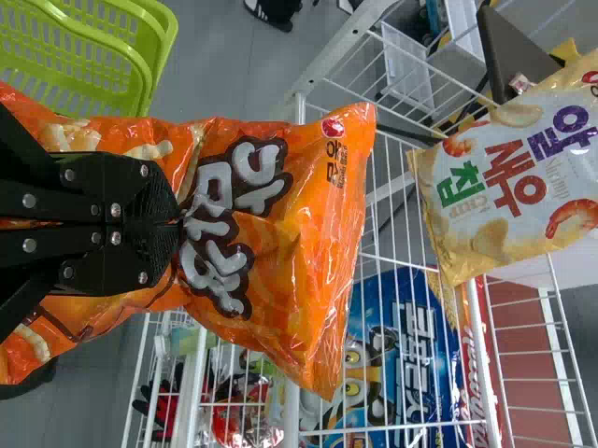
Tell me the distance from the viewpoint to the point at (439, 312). About 44.5 cm
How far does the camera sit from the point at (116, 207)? About 13.0 cm
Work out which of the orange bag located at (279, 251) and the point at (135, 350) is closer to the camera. The orange bag located at (279, 251)
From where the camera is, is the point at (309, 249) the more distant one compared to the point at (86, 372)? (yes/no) No
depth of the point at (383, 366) About 44.9 cm
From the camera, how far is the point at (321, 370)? About 19.0 cm
